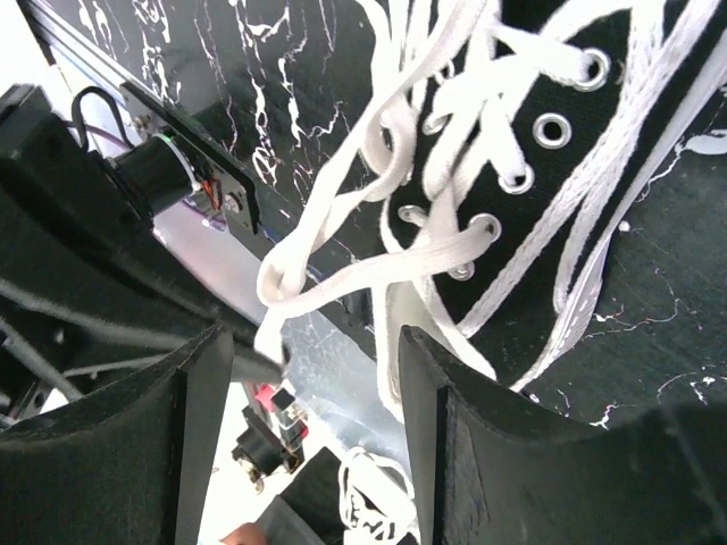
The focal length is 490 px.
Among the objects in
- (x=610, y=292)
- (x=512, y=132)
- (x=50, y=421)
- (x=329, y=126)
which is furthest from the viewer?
(x=329, y=126)

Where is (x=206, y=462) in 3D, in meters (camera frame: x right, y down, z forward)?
(-0.037, 0.045, 0.114)

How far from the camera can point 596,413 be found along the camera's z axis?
263 millimetres

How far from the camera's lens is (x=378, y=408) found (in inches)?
20.29

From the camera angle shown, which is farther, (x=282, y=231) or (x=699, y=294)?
(x=282, y=231)

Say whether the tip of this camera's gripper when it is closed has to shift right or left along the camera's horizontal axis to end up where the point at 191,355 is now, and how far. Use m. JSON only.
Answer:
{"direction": "left", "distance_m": 0.024}

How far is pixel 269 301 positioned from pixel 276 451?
3.192 ft

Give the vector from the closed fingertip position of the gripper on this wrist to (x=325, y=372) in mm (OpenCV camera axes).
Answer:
(-30, 99, 431)

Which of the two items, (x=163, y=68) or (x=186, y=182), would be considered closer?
(x=163, y=68)

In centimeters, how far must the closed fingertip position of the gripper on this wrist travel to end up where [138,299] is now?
6.0

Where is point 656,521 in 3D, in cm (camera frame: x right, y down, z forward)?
(2.2, 1.9, 3.7)

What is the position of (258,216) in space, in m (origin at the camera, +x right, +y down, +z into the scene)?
(-0.095, -0.050, 0.438)

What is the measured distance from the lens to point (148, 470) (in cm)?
7.9

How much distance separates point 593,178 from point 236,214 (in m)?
0.38

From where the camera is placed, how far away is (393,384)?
0.686 ft

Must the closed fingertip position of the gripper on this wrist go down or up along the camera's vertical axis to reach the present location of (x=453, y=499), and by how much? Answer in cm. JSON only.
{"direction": "down", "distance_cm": 1.9}

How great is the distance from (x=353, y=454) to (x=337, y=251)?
0.43 metres

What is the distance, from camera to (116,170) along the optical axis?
0.41 metres

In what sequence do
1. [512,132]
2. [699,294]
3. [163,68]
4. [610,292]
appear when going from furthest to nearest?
[163,68], [610,292], [699,294], [512,132]

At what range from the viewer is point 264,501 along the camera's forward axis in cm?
106.3

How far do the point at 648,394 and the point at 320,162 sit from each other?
0.21 meters

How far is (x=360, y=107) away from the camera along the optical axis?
24.9cm

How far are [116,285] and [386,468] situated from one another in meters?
0.55

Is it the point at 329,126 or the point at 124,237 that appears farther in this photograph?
the point at 329,126

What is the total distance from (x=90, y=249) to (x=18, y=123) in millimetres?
41

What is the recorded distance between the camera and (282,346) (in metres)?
0.19

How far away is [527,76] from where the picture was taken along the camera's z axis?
0.12 metres
